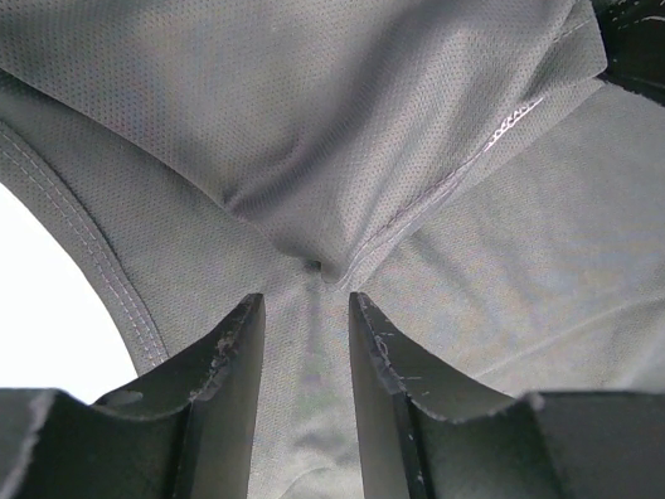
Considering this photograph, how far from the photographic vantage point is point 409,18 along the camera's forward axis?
140 mm

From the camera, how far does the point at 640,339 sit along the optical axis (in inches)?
9.84

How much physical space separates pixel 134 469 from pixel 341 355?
0.497 ft

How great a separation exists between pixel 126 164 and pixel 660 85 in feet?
0.487

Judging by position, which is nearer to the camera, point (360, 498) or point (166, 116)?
point (166, 116)

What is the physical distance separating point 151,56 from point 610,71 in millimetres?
133

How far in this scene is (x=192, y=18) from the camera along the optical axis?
0.123m

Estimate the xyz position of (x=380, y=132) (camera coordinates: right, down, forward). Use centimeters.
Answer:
(1.4, -3.4, 14.5)

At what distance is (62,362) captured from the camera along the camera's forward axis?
0.542ft

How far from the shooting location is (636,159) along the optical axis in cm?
19.9

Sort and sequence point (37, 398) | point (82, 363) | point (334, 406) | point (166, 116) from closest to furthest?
point (37, 398)
point (166, 116)
point (82, 363)
point (334, 406)

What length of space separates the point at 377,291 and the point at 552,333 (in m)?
0.097

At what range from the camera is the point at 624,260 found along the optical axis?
0.223 m

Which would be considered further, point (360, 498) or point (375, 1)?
point (360, 498)

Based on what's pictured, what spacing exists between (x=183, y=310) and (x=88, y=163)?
0.191 feet

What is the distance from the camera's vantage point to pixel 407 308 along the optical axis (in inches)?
7.90

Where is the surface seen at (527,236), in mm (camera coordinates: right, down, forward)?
(78, -6, 201)

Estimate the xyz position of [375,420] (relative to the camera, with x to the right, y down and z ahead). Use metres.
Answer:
(0.008, 0.034, 0.098)

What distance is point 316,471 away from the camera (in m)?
0.224

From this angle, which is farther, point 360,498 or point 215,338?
point 360,498

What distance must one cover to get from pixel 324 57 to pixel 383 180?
40 millimetres

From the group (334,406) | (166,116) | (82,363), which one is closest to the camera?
(166,116)

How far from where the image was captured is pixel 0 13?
0.108m
